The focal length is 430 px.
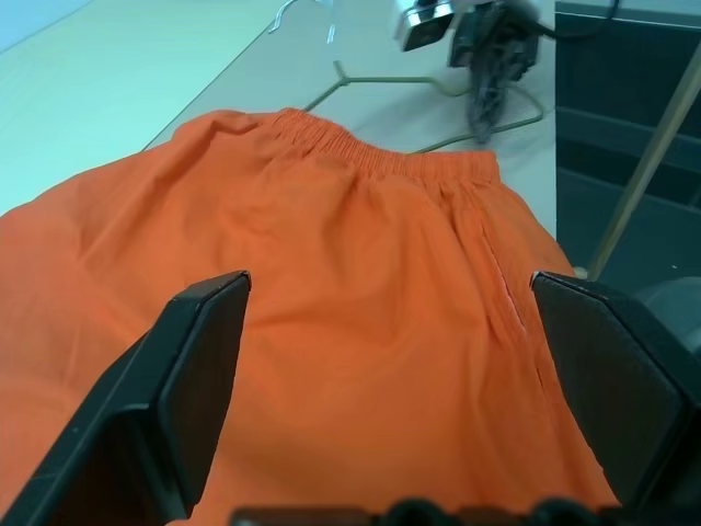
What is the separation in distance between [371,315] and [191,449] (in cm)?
20.3

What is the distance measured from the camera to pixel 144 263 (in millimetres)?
307

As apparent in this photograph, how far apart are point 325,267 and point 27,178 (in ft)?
1.08

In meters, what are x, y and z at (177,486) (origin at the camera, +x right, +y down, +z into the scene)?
(-0.027, 0.035, 0.067)

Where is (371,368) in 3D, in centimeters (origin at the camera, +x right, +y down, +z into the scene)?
(1.3, 6.0, 24.4)

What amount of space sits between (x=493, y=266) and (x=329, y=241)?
11.2 cm

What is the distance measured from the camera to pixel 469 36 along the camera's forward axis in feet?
1.15

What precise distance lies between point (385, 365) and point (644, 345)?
184 mm

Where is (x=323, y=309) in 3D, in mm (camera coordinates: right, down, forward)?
(-16, 30, 274)

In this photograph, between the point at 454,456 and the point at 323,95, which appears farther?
the point at 323,95

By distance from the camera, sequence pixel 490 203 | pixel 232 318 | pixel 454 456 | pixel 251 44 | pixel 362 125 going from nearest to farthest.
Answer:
pixel 232 318, pixel 454 456, pixel 490 203, pixel 362 125, pixel 251 44

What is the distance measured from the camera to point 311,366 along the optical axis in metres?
0.25

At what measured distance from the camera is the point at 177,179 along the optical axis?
14.07 inches

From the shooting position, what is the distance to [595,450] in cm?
7.9

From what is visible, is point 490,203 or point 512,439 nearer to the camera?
point 512,439

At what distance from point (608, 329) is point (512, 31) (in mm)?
340

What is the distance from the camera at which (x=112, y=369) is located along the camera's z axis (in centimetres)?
6.6

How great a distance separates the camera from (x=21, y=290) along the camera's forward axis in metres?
0.31

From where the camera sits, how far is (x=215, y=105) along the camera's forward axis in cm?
48.1

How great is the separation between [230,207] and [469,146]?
0.21 m

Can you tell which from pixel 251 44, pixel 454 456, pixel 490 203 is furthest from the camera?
pixel 251 44

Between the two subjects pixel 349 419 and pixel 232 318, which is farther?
pixel 349 419

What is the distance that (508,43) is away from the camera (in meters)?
0.35
